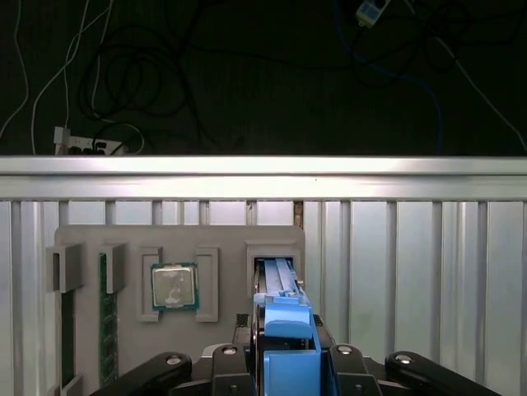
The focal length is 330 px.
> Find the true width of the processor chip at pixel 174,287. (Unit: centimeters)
Just about 3.6 centimeters.
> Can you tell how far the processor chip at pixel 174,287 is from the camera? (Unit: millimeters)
Approximately 255 millimeters.
